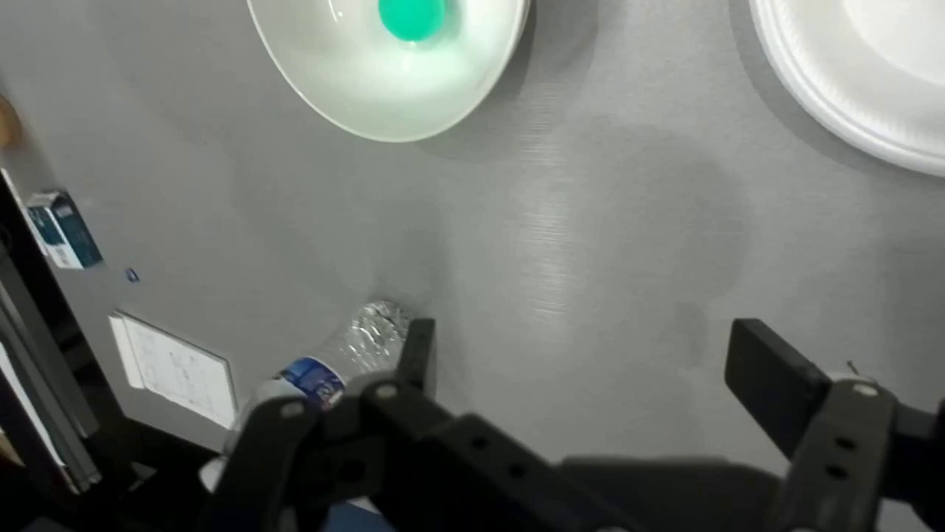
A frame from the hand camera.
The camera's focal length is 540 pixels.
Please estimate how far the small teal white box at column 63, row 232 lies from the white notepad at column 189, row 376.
23.2 centimetres

